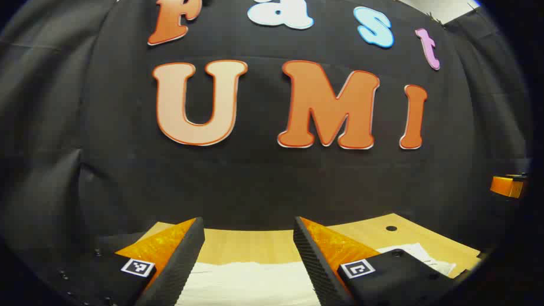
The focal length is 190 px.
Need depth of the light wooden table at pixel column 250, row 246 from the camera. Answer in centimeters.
It's about 53.3 centimeters away.
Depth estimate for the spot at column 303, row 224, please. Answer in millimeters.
The depth is 140 millimeters.
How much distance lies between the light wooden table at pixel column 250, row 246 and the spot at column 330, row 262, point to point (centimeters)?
They're about 52.9 centimeters apart.
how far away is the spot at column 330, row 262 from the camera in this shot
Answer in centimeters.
Somewhere near 8.6 centimeters.
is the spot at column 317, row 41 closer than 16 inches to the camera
Nope
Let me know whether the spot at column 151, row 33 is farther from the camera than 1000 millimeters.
Nope
